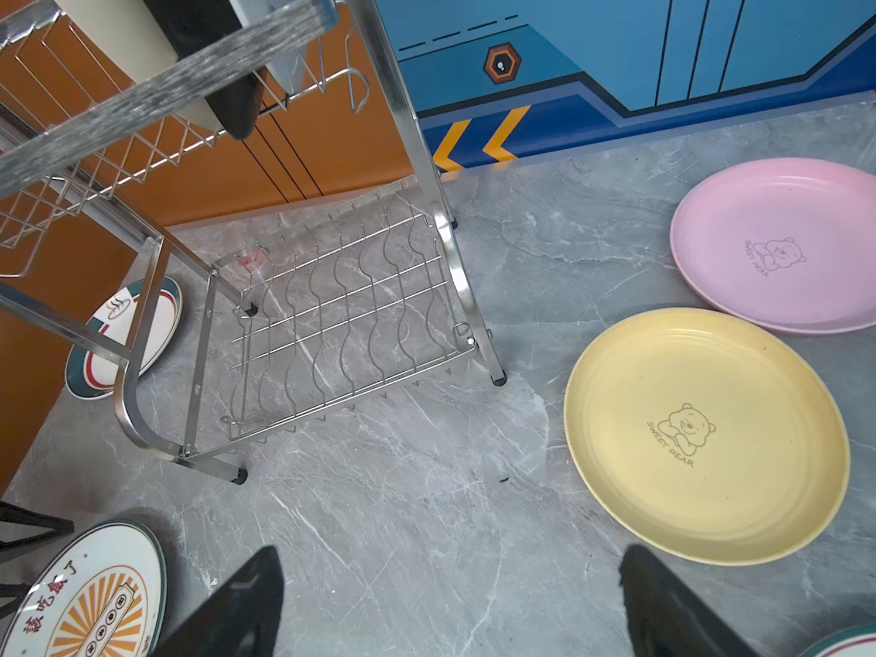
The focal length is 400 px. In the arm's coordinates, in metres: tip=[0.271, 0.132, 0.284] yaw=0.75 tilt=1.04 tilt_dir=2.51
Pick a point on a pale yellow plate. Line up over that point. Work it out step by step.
Pale yellow plate: pixel (708, 433)
Going straight down, the gripper lands at: (546, 585)
Offset right in the picture ~ 0.146 m
Offset up in the picture ~ 0.101 m
Picture right, in the arm's axes = (cos(yaw), sin(yaw)) = (cos(0.75), sin(0.75)) = (0.732, 0.682)
Picture up, in the arm's axes = (-sin(yaw), cos(yaw)) = (-0.682, 0.732)
Move = offset right * picture right + offset up * picture up = 0.146 * (0.732, 0.682) + 0.101 * (-0.682, 0.732) = (0.038, 0.174) m
Target = tip + move = (0.271, 0.132) + (0.038, 0.174) = (0.309, 0.306) m
Distance to move = sqrt(0.038**2 + 0.174**2) = 0.178 m
Lined up before moving (within 0.02 m)? 0.178 >= 0.02, so no
